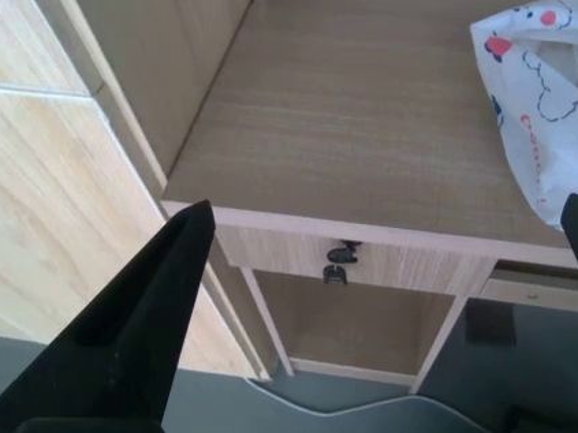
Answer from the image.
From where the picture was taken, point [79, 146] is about 39 centimeters away.
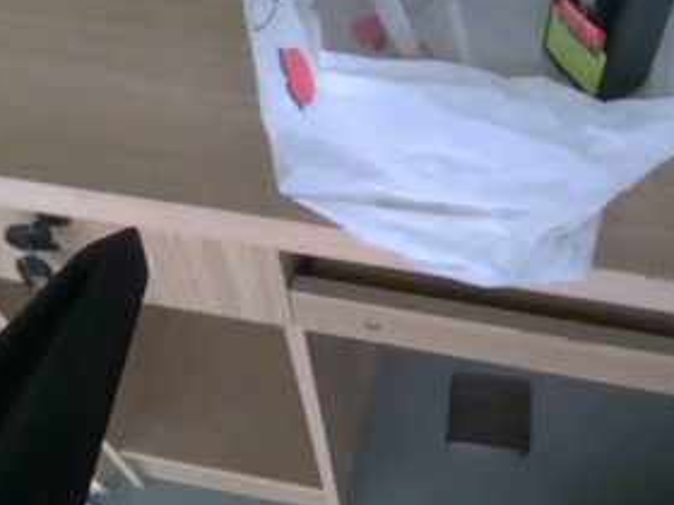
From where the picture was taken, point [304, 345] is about 60 centimeters away.
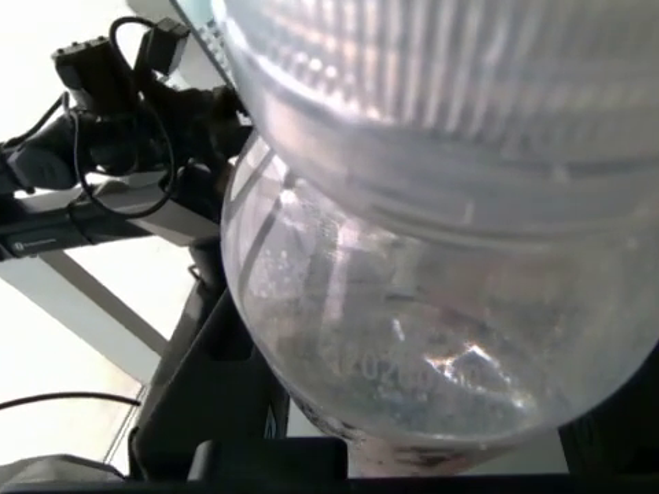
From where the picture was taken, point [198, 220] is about 47 centimeters away.
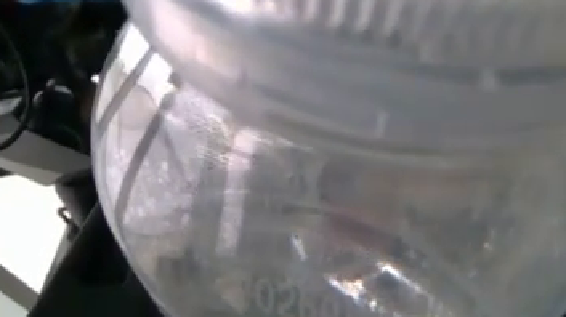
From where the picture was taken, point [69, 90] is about 43 centimeters away.
